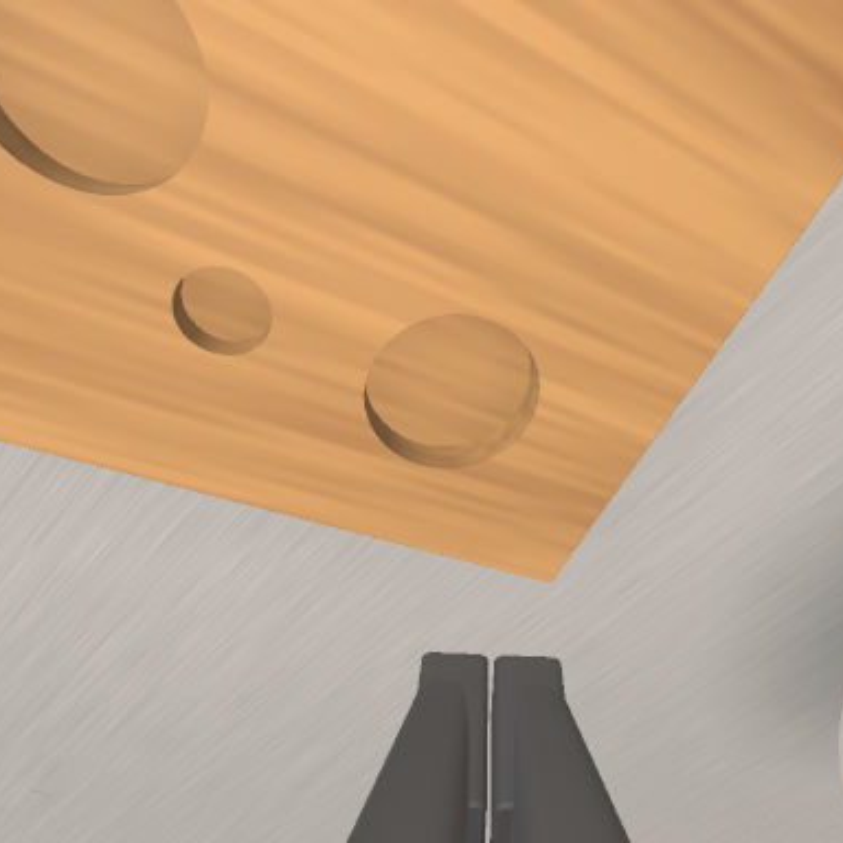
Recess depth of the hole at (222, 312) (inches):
0.2 inches
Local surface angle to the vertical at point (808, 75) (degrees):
90°
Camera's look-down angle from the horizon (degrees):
58°
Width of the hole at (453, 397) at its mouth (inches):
1.2 inches
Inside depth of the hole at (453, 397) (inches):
0.3 inches
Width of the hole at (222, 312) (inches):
0.6 inches
